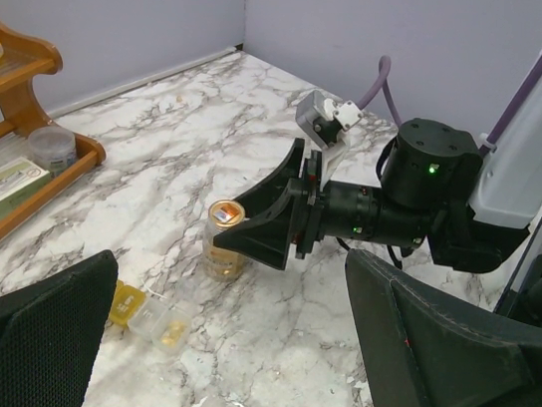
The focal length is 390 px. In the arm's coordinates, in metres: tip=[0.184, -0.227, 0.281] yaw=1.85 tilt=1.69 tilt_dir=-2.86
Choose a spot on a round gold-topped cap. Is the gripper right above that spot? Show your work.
Round gold-topped cap: at (225, 211)
Spot straight below the gripper: below the image
Offset right in the image ≈ -0.003 m
Offset up in the image ≈ 0.205 m
Image right, in the arm's axes = (cos(yaw), sin(yaw)) = (cos(1.85), sin(1.85)) = (-0.276, 0.961)
Image up, in the arm's axes = (-sin(yaw), cos(yaw)) = (-0.961, -0.276)
Move = offset right * image right + offset up * image up = -0.003 * (-0.276, 0.961) + 0.205 * (-0.961, -0.276) = (-0.196, -0.059) m
New position = tip + move = (0.184, -0.227) + (-0.196, -0.059) = (-0.012, -0.286) m
Length of the move = sqrt((-0.196)^2 + (-0.059)^2) = 0.205 m
Lined up (within 0.02 m)? 0.205 >= 0.02, so no
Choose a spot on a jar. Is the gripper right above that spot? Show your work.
Jar: at (223, 264)
Spot straight below the gripper: below the image
Offset right in the image ≈ -0.001 m
Offset up in the image ≈ 0.180 m
Image right, in the arm's axes = (cos(yaw), sin(yaw)) = (cos(1.85), sin(1.85)) = (-0.276, 0.961)
Image up, in the arm's axes = (-sin(yaw), cos(yaw)) = (-0.961, -0.276)
Move = offset right * image right + offset up * image up = -0.001 * (-0.276, 0.961) + 0.180 * (-0.961, -0.276) = (-0.173, -0.051) m
New position = tip + move = (0.184, -0.227) + (-0.173, -0.051) = (0.011, -0.278) m
Length of the move = sqrt((-0.173)^2 + (-0.051)^2) = 0.180 m
Lined up (within 0.02 m)? 0.180 >= 0.02, so no
